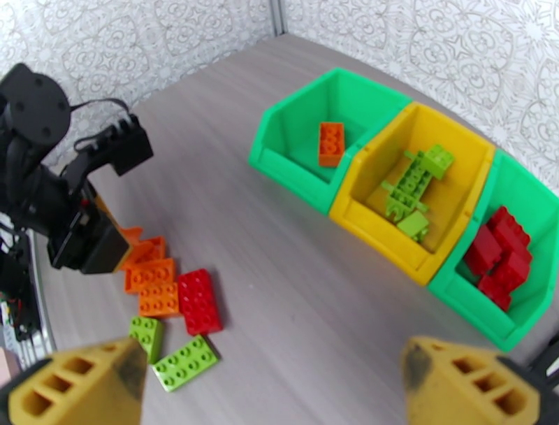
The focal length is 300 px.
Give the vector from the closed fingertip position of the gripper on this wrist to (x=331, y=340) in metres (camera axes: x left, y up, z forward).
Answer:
(-0.048, -0.068, 0.162)

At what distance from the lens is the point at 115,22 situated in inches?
16.84

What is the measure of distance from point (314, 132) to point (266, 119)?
100 millimetres

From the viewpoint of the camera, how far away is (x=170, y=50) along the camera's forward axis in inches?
21.99

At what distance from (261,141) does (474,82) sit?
1.233 feet

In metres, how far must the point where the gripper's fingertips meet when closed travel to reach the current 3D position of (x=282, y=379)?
0.177

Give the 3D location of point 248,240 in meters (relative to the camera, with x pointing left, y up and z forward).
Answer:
(0.032, -0.028, 0.322)

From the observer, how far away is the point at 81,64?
43.9cm

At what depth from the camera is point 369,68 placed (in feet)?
1.630

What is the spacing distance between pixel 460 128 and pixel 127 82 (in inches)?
25.49

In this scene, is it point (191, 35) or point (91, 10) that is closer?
point (91, 10)

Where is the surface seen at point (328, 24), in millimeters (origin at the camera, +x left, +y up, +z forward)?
(-118, 434, 551)

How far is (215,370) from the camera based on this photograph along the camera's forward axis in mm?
246

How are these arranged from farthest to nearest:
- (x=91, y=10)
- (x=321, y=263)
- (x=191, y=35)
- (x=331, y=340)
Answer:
(x=191, y=35) → (x=91, y=10) → (x=321, y=263) → (x=331, y=340)

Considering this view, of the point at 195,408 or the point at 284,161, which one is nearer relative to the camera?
the point at 195,408

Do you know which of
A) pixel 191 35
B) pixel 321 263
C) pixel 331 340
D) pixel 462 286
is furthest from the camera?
pixel 191 35

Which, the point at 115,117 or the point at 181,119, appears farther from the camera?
the point at 115,117

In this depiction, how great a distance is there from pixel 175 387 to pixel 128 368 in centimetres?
19.7

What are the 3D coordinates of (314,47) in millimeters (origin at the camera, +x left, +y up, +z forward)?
(-84, 372, 569)

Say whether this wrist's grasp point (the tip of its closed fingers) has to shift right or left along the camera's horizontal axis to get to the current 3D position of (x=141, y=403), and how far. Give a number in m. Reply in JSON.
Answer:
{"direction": "left", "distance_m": 0.052}

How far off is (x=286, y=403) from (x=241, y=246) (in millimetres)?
174

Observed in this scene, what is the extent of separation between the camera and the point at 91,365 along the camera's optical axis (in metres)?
0.067

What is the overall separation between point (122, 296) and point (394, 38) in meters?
0.610

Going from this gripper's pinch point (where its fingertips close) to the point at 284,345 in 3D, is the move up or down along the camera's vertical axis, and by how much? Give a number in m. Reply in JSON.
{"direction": "down", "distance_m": 0.073}

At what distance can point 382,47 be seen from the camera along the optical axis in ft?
1.574

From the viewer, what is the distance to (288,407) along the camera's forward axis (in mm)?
219

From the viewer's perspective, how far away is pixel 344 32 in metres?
0.532
